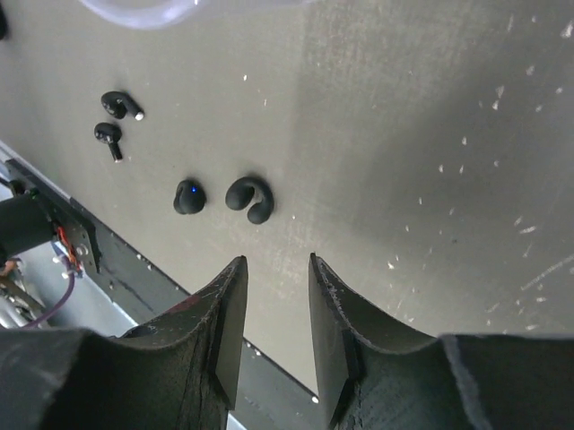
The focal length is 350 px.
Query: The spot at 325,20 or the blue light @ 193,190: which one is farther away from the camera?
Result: The blue light @ 193,190
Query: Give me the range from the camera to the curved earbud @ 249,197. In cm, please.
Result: Around 19.3 centimeters
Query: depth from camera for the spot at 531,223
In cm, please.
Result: Around 11.8 centimeters
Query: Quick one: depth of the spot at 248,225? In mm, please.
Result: Around 212 millimeters
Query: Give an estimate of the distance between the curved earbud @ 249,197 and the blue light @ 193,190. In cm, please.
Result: Around 4.8 centimeters
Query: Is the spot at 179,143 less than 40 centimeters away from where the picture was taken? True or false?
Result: True
